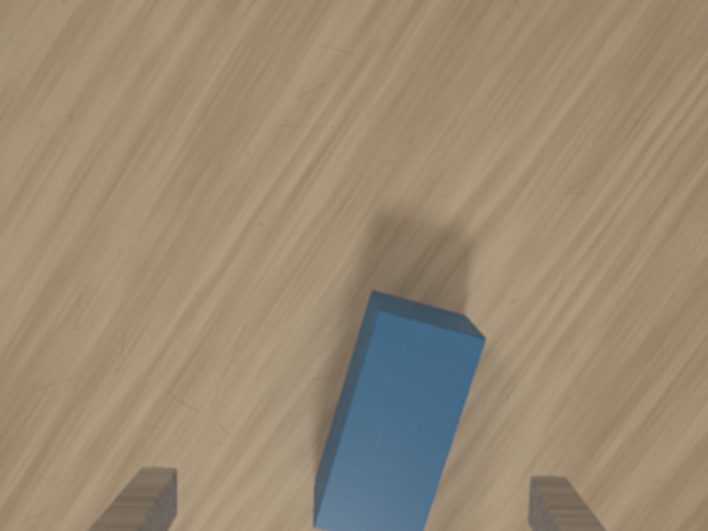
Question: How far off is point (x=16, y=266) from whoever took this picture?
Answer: 19.3 centimeters

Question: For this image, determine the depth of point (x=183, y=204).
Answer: 19.1 centimeters

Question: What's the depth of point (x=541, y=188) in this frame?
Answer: 19.6 centimeters

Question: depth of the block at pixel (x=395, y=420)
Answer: 17.9 centimeters

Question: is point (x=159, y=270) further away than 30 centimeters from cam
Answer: No

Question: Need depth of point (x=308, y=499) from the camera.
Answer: 21.3 centimeters

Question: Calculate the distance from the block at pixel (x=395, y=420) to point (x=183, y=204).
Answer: 9.7 centimeters

